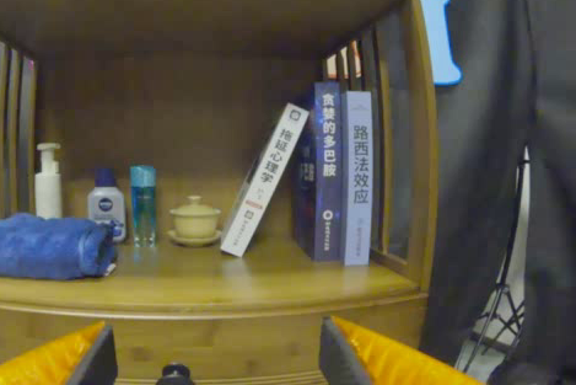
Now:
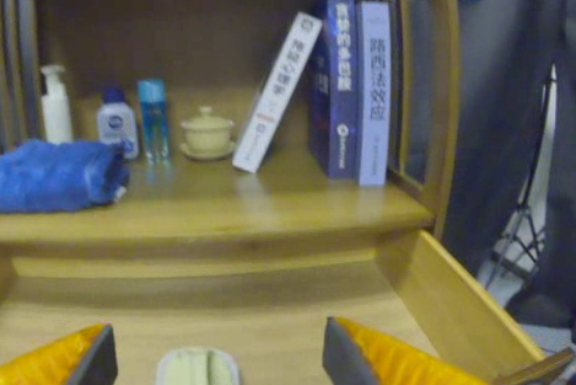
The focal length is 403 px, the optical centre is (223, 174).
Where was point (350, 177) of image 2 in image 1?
[335, 259]
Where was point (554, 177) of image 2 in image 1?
[531, 254]
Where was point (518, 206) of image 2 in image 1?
[497, 285]
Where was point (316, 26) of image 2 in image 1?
[303, 116]
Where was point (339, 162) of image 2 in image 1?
[324, 246]
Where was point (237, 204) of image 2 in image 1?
[225, 281]
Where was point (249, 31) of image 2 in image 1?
[240, 120]
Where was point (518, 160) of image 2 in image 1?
[496, 239]
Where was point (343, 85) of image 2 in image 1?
[328, 171]
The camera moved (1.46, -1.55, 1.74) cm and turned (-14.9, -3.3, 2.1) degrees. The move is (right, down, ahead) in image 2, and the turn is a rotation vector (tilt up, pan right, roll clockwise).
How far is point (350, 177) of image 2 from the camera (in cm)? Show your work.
Match in image 1: (335, 259)
Lens distortion: too large to triangulate
Estimated depth ≈ 48.6 cm
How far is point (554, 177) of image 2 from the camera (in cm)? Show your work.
Match in image 1: (531, 254)
Lens distortion: too large to triangulate
Estimated depth ≈ 85.0 cm
